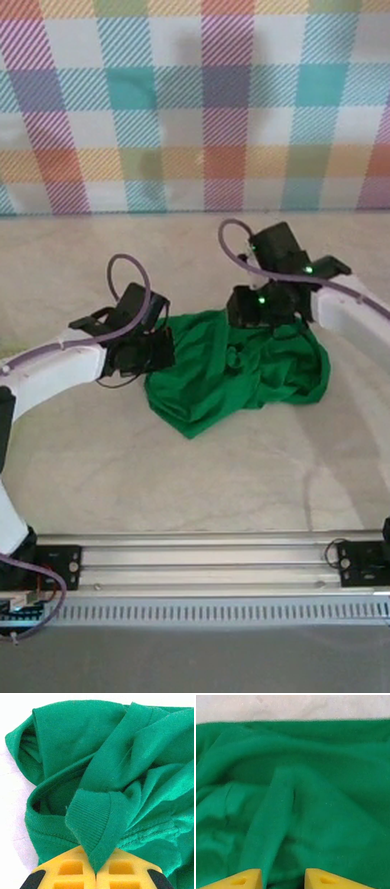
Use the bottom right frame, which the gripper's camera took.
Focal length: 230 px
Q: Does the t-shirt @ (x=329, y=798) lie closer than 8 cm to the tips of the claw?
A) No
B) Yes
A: B) Yes
